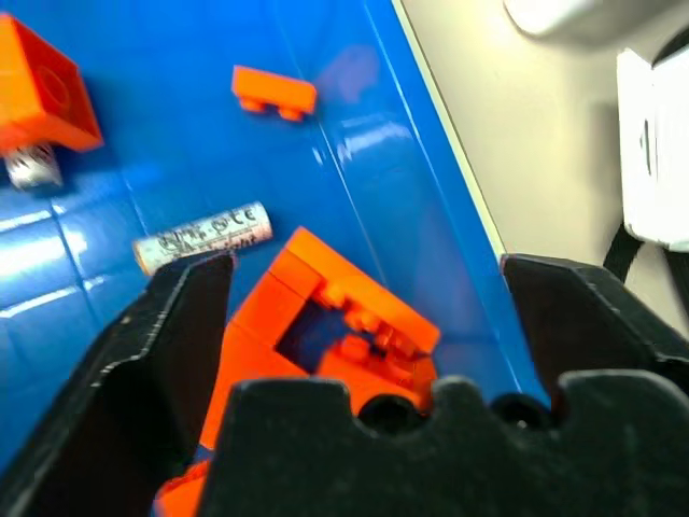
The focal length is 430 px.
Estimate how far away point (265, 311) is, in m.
0.134
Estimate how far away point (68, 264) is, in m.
0.143
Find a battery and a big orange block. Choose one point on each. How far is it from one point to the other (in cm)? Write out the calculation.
Battery: at (242, 226), depth ≈ 15.4 cm
Big orange block: at (259, 88), depth ≈ 15.7 cm
Gap in the image plane ≈ 5.2 cm
Depth gap = 15.7 - 15.4 = 0.3 cm
Distance = √(gap in the image plane² + depth gap²) = √(5.2² + 0.3²) = 5.2 cm
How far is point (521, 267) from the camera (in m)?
0.093
